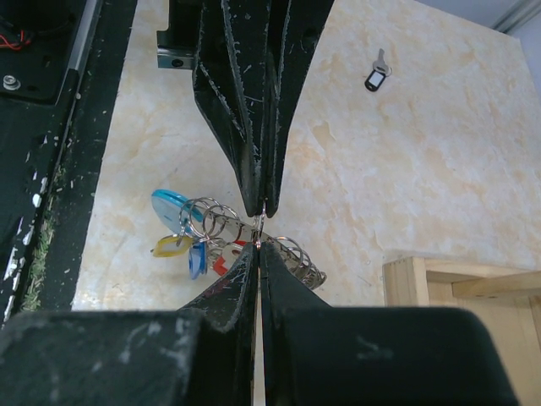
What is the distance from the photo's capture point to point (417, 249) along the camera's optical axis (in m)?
0.405

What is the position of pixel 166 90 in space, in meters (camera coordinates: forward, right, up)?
(0.369, -0.116, 0.128)

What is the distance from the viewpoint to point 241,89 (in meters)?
0.136

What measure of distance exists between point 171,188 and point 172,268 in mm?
81

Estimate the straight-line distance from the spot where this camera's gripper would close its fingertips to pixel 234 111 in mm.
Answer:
67

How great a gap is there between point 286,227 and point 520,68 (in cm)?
60.8

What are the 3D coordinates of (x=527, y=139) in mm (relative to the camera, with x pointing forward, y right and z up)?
(558, 437, 112)

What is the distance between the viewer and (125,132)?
33.7 centimetres

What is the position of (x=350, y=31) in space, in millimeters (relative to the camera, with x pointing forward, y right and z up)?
(505, 123, 267)

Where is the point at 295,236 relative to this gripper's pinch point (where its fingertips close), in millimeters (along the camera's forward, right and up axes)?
(209, 31, -13)

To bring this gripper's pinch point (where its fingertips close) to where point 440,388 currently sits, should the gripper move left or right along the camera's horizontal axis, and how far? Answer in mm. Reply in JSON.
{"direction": "right", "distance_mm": 19}

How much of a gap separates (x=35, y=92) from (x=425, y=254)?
1.503 feet

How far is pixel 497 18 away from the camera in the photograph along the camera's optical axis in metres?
0.674

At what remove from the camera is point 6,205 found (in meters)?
0.280

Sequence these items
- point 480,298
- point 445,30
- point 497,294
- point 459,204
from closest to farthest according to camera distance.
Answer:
point 497,294 → point 480,298 → point 459,204 → point 445,30

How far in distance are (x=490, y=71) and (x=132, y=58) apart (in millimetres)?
603

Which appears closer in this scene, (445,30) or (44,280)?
(44,280)

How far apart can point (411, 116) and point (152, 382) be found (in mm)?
523

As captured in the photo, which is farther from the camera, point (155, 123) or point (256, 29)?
point (155, 123)

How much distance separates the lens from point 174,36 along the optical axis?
0.168 meters

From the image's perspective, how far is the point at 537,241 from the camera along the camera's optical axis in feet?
1.574

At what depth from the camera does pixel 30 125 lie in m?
0.307

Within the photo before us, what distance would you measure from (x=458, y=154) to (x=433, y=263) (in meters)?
0.230

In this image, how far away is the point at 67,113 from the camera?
12.84 inches

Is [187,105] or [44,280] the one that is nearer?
[44,280]

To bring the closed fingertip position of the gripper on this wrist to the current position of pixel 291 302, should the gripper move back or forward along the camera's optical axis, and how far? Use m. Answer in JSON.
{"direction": "back", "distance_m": 0.066}

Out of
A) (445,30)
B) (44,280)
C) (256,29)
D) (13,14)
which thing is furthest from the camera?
(445,30)
